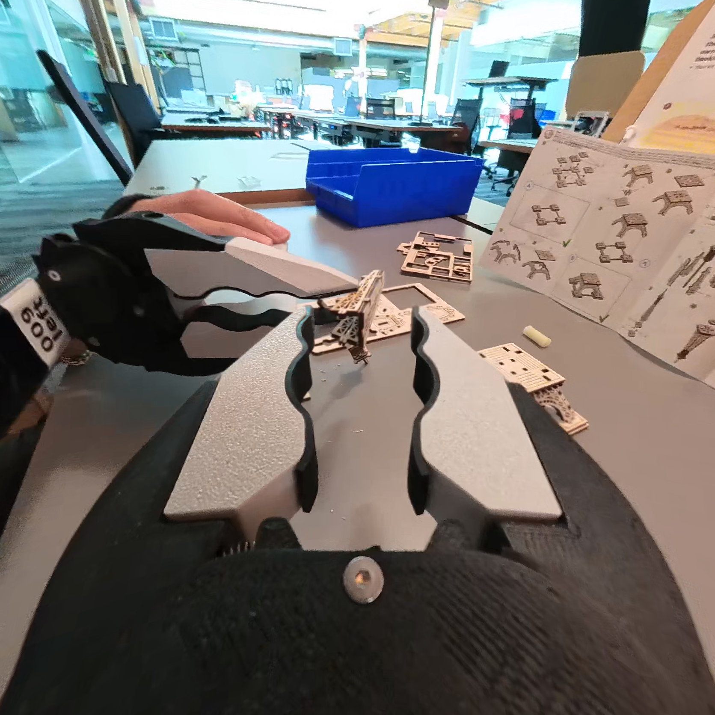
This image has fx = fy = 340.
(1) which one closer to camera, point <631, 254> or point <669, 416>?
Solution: Point <669, 416> is closer to the camera.
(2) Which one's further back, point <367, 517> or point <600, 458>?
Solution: Point <600, 458> is the farther one.
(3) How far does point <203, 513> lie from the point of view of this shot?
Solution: Its depth is about 6.4 centimetres.
